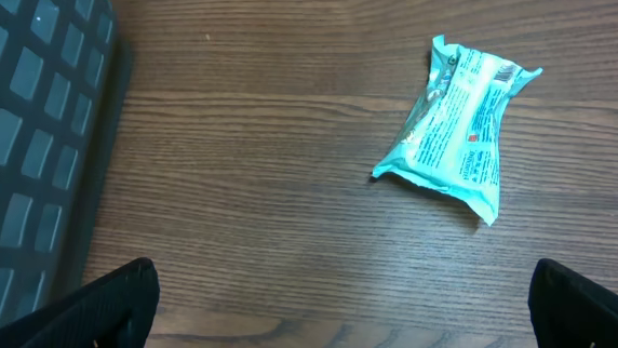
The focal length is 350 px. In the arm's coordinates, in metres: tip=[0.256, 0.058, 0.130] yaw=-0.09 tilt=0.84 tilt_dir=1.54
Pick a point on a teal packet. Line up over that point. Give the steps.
Teal packet: pixel (443, 157)
Spot straight below the gripper: (350, 288)
Offset right in the picture ≈ 0.059 m
Offset up in the picture ≈ 0.077 m
Picture right, in the arm's axes = (cos(yaw), sin(yaw)) = (cos(-0.09), sin(-0.09)) = (0.996, -0.090)
Picture up, in the arm's axes = (-sin(yaw), cos(yaw)) = (0.090, 0.996)
Move = offset right · picture right + offset up · picture up = 0.059 · (0.996, -0.090) + 0.077 · (0.090, 0.996) = (0.066, 0.071) m
Goal = tip + move = (0.256, 0.058) + (0.066, 0.071) = (0.322, 0.129) m
Length of the move = √(0.066² + 0.071²) = 0.097 m
Already lined up (within 0.02 m)? 0.097 ≥ 0.02, so no
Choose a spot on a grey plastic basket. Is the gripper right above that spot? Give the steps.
Grey plastic basket: pixel (59, 54)
Spot straight below the gripper: (350, 288)
Offset right in the picture ≈ -0.167 m
Offset up in the picture ≈ 0.123 m
Picture right, in the arm's axes = (cos(yaw), sin(yaw)) = (cos(-0.09), sin(-0.09)) = (0.996, -0.090)
Picture up, in the arm's axes = (-sin(yaw), cos(yaw)) = (0.090, 0.996)
Move = offset right · picture right + offset up · picture up = -0.167 · (0.996, -0.090) + 0.123 · (0.090, 0.996) = (-0.155, 0.138) m
Goal = tip + move = (0.256, 0.058) + (-0.155, 0.138) = (0.101, 0.196) m
Length of the move = √((-0.155)² + 0.138²) = 0.208 m
Lined up (within 0.02 m)? 0.208 ≥ 0.02, so no
